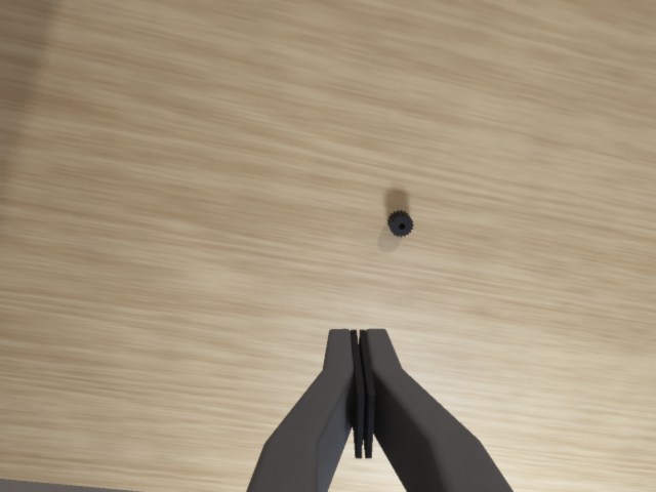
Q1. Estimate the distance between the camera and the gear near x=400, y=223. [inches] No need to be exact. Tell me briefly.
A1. It's 13 in away.

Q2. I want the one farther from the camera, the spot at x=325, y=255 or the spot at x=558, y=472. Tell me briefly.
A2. The spot at x=558, y=472 sits farther back.

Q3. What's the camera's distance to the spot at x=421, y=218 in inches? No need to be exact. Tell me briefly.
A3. The depth is 14 in.

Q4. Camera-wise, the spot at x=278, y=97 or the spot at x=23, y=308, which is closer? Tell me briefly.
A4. The spot at x=278, y=97 is nearer the lens.

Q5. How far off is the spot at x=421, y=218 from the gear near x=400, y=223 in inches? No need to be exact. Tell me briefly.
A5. I'd say 1 in.

